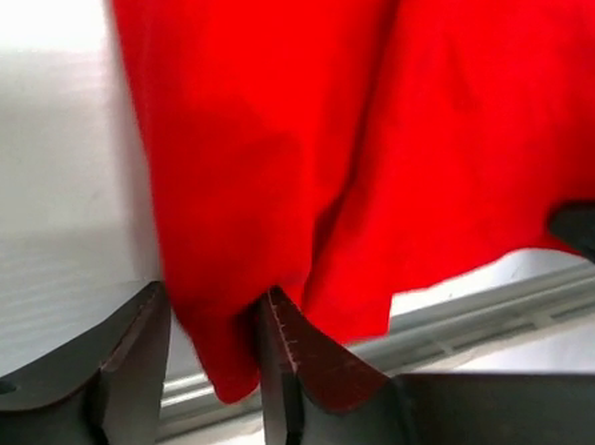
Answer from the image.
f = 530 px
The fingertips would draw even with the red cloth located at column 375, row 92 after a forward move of 4.0cm.
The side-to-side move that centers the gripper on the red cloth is 4.5cm right.
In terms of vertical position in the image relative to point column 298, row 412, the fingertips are further up.
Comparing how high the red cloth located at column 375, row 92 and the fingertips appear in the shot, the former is higher.
